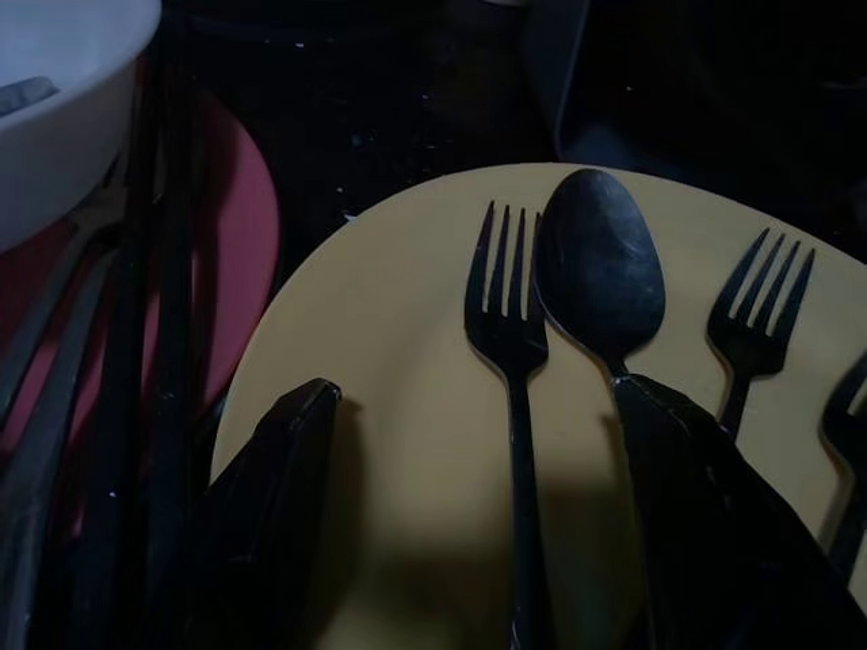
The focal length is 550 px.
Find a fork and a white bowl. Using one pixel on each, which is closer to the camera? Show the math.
Fork: at (753, 351), depth ≈ 15.2 cm
White bowl: at (61, 141), depth ≈ 11.5 cm
Compare the depths: 11.5 < 15.2
Answer: white bowl
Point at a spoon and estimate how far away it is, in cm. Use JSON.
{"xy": [738, 576], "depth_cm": 6.6}
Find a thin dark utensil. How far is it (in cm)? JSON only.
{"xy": [844, 420], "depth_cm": 14.1}
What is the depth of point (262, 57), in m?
0.241
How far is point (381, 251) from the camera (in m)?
0.145
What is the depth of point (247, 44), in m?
0.247
